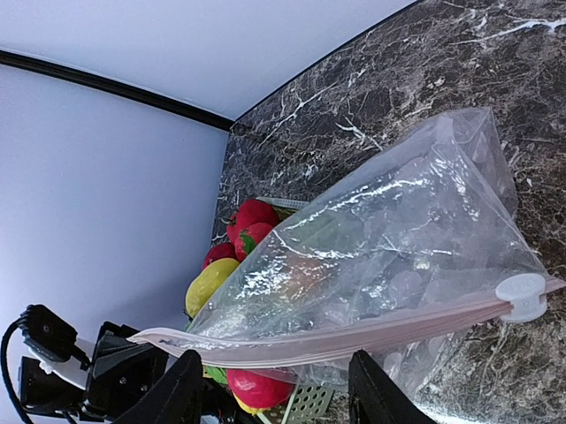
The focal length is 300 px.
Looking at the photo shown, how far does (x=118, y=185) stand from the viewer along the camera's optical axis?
0.733 meters

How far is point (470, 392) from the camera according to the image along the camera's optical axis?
217 mm

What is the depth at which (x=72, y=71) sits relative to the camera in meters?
0.659

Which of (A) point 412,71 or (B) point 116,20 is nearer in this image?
(A) point 412,71

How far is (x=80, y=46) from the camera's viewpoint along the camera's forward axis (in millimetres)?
574

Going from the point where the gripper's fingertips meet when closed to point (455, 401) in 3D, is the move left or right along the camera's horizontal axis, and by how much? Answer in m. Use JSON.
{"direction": "right", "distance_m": 0.181}

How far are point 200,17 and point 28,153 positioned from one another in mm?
553

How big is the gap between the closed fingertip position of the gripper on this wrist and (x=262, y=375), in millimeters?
225

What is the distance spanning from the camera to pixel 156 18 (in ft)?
1.648

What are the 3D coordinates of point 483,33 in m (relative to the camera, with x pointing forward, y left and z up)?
(0.271, -0.261, 0.225)

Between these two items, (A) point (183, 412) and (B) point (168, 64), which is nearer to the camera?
(A) point (183, 412)

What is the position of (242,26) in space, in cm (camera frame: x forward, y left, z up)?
(52.3, 6.4, 37.2)

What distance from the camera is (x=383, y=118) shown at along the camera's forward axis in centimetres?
39.8

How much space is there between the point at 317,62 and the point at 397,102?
0.961 ft

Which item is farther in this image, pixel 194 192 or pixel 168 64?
pixel 194 192

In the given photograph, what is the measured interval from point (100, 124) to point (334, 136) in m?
0.639

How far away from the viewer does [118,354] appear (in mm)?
211

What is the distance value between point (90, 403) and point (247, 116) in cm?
75.4

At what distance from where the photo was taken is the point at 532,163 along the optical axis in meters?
0.217

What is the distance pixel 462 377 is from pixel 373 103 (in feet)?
1.242

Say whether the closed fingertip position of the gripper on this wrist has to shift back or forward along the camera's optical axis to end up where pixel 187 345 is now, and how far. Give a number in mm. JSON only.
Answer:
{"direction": "forward", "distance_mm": 87}

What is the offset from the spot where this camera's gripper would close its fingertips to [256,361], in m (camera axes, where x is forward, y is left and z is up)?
(0.051, 0.010, -0.026)

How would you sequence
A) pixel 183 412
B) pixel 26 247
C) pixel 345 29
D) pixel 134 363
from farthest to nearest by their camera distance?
pixel 26 247 → pixel 345 29 → pixel 134 363 → pixel 183 412

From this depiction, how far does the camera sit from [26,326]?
174 mm

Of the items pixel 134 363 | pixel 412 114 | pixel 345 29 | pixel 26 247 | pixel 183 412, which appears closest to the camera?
pixel 183 412

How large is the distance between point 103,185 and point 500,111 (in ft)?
2.740

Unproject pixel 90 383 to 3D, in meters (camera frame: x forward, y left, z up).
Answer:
(0.200, 0.160, -0.148)
